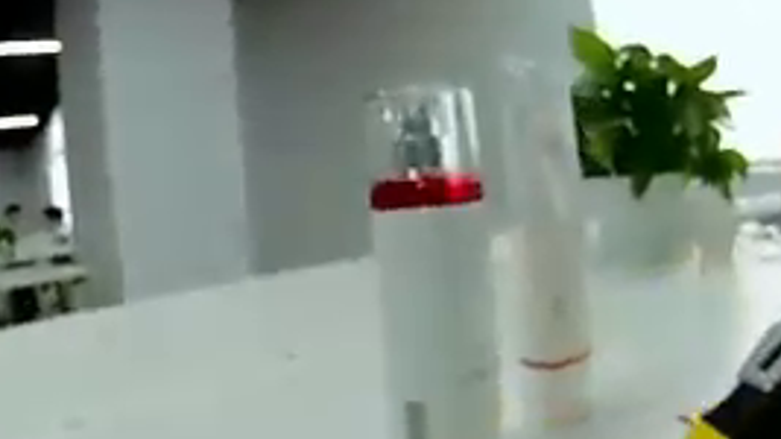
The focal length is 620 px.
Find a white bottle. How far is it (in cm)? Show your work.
Location: (431, 229)
Edges: (382, 296), (493, 288)
Apparent span = sqrt((493 - 382)^2 + (296 - 288)^2) = 111 px
Real span: about 4.4 cm
Depth = focal length * real span / apparent span = 620 * 4.4 / 111 = 24.6 cm
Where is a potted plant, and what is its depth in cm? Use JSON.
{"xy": [650, 144], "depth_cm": 79.7}
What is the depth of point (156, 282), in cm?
267.8
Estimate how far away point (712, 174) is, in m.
0.81
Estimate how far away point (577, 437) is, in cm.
28.4
